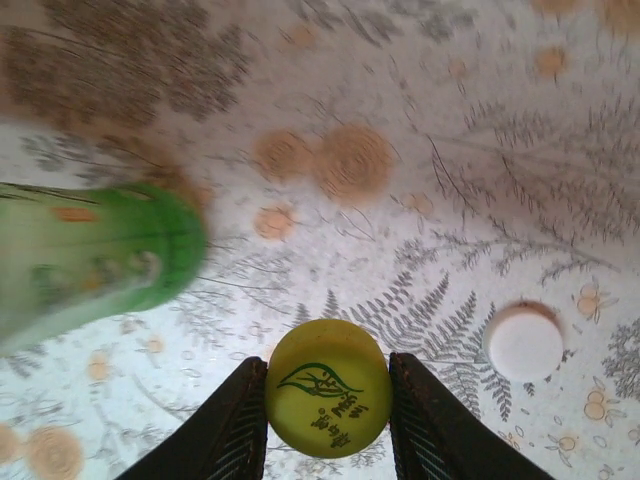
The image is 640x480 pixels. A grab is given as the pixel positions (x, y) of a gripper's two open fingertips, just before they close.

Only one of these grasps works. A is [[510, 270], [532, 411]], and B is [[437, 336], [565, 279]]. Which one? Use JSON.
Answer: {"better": "A", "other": "slips"}

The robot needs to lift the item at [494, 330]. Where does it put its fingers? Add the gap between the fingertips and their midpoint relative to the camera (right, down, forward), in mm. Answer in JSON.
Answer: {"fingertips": [[483, 385], [555, 299]], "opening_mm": 62, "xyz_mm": [110, 55, 215]}

